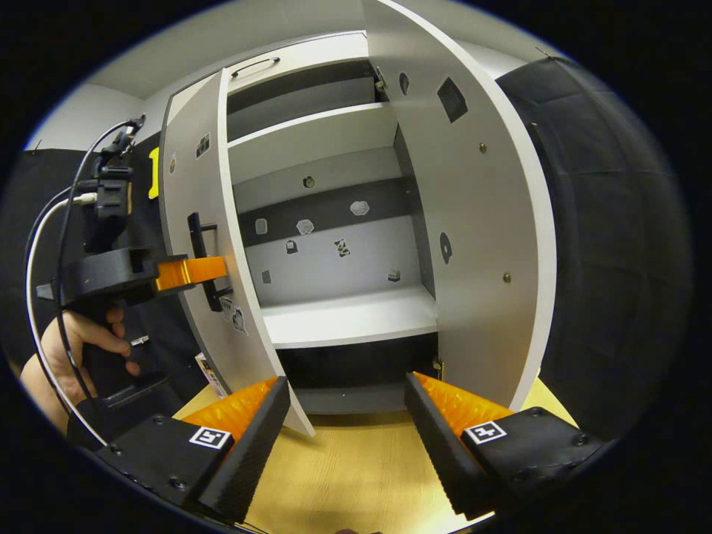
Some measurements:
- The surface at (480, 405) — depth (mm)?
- The distance from the camera to the surface at (480, 405) is 87 millimetres.
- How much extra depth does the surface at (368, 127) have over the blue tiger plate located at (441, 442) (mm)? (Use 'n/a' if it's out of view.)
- n/a
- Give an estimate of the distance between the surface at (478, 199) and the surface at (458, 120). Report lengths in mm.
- A straight line from the surface at (478, 199) to the surface at (458, 120) would be 73 millimetres long.
